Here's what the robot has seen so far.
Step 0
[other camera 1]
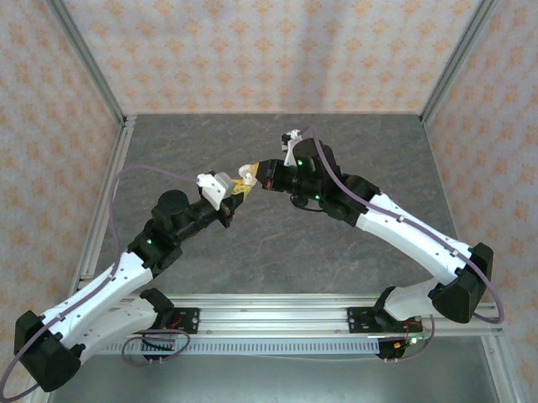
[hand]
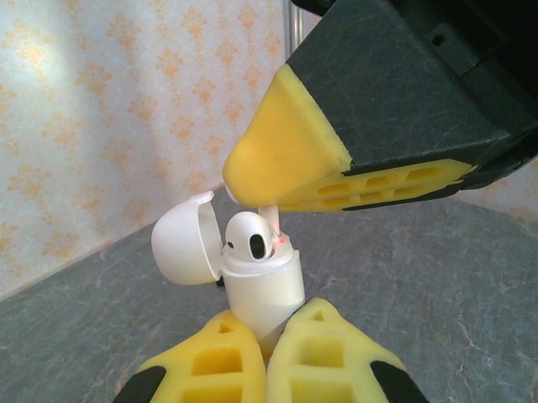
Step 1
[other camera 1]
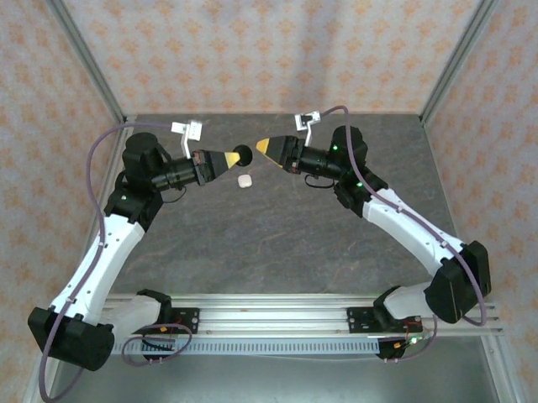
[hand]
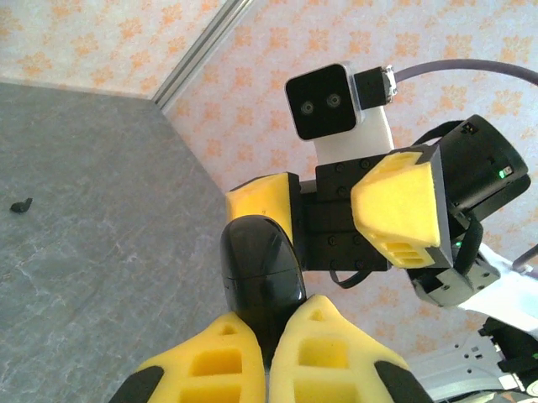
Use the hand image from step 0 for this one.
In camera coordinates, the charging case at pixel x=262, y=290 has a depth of 76 millimetres.
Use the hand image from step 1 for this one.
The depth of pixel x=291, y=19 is 746 millimetres.
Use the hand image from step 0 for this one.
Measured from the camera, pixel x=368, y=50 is 81 millimetres away.
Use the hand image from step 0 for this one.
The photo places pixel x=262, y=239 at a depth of 77 millimetres.
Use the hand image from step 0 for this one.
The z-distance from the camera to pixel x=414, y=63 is 77 millimetres.
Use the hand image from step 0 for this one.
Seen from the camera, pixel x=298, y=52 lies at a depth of 86 millimetres.
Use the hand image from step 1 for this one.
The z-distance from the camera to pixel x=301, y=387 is 57 millimetres.
